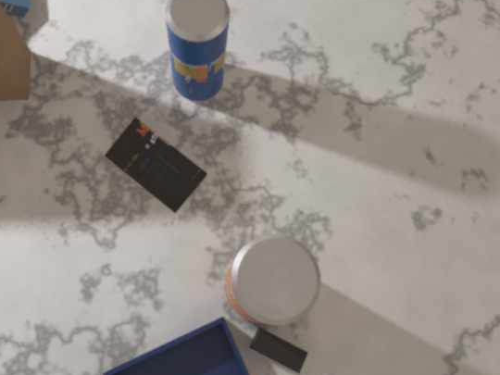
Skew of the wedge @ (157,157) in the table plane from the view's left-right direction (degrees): 38
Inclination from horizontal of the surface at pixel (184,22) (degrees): 0
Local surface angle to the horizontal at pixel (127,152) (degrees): 10
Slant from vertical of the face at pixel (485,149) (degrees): 90
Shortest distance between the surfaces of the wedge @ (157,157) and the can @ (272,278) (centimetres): 7.4
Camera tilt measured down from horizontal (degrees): 76
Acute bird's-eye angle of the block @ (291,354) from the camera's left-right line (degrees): 25
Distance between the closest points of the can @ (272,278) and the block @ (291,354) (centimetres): 0.4
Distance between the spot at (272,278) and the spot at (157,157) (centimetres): 19.6
